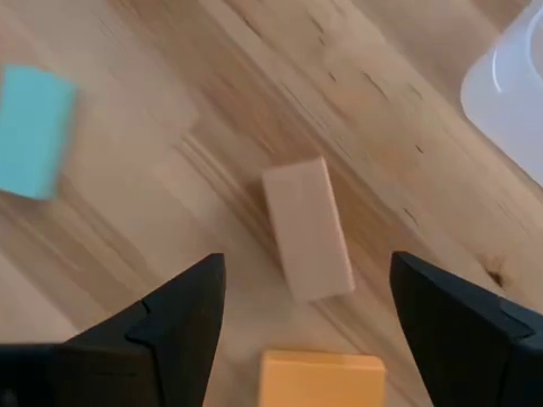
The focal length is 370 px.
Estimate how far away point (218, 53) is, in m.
0.192
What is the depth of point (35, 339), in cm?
19.8
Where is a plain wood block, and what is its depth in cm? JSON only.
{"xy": [307, 230], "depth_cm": 17.1}
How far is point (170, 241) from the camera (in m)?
0.196
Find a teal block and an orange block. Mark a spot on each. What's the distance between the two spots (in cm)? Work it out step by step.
Teal block: pixel (25, 131), depth ~ 17.9 cm
Orange block: pixel (324, 380), depth ~ 18.5 cm
Gap in the image plane ~ 19.3 cm
Depth gap = 18.5 - 17.9 = 0.6 cm
Straight-line distance = sqrt(gap in the image plane**2 + depth gap**2) = sqrt(19.3**2 + 0.6**2) = 19.3 cm
